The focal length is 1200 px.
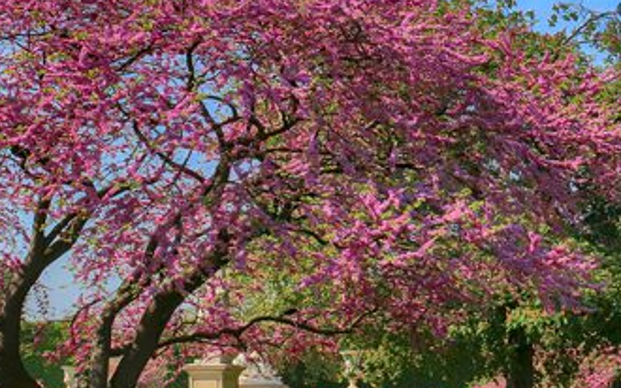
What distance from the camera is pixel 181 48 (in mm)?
14319

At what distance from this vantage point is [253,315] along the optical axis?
2181cm

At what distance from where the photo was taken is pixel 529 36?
922 inches

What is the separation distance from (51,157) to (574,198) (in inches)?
288

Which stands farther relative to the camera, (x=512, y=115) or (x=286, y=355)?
(x=286, y=355)

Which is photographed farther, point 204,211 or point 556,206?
point 556,206

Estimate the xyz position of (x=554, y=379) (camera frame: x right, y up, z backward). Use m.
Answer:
(5.23, -4.03, -26.65)

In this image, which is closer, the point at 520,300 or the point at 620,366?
the point at 520,300

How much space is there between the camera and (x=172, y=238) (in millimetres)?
13777

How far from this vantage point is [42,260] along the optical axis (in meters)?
15.9

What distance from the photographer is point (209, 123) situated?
15.0m

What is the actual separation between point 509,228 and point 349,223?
2.09 meters

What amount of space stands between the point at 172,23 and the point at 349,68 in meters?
2.30

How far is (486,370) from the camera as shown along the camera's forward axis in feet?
81.7

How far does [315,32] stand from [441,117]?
2586 mm

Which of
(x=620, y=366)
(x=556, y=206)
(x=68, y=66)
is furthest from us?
(x=620, y=366)

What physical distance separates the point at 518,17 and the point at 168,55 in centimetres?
1147

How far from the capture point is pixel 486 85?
1577cm

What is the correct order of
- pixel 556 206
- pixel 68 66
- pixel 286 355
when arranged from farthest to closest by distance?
1. pixel 286 355
2. pixel 556 206
3. pixel 68 66

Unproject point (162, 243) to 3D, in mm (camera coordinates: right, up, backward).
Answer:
(-1707, -572, -13812)

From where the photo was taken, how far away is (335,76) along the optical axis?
15.1m

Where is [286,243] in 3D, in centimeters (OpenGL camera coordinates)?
(-29, -60, -1444)

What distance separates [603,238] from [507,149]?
7.17m
